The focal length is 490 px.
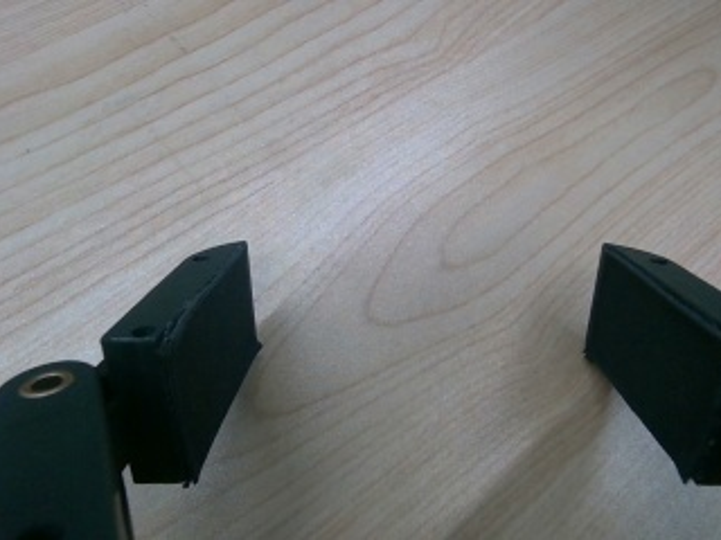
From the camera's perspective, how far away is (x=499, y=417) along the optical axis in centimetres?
9.7

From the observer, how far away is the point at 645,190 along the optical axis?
0.394 feet

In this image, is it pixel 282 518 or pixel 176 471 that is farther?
pixel 282 518

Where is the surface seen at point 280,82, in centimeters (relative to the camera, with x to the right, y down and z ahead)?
(-2.3, -5.4, 14.1)

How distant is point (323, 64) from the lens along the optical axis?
0.144 m

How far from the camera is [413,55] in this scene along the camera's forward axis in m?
0.144

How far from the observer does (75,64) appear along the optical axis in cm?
14.7

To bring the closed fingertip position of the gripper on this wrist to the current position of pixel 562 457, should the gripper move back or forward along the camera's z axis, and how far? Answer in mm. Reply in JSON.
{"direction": "back", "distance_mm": 20}

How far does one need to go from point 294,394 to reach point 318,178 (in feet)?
0.179

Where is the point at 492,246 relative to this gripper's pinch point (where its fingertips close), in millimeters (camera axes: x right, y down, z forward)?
(16, -13, 2)

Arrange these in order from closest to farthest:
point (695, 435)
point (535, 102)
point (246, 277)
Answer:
point (695, 435) → point (246, 277) → point (535, 102)

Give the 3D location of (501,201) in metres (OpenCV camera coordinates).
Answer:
(0.035, -0.017, 0.120)

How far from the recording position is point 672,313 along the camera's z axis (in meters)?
0.069

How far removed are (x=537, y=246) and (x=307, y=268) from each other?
5.4 centimetres

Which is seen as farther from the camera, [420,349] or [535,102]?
[535,102]

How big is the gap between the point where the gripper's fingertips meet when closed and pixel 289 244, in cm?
3.5

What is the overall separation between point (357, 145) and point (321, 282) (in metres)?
0.041

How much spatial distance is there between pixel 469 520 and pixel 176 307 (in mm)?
65

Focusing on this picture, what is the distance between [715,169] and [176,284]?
132mm

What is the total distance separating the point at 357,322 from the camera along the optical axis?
107mm

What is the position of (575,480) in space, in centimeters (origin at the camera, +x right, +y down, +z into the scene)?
(4.1, 4.0, 9.1)

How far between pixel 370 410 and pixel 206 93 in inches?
3.92

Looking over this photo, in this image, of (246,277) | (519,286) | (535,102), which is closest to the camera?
(246,277)

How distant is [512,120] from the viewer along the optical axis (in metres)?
0.131

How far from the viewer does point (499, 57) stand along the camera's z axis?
0.469 ft

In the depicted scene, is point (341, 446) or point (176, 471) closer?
point (176, 471)

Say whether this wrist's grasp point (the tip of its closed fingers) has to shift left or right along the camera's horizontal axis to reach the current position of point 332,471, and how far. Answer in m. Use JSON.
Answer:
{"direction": "left", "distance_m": 0.021}
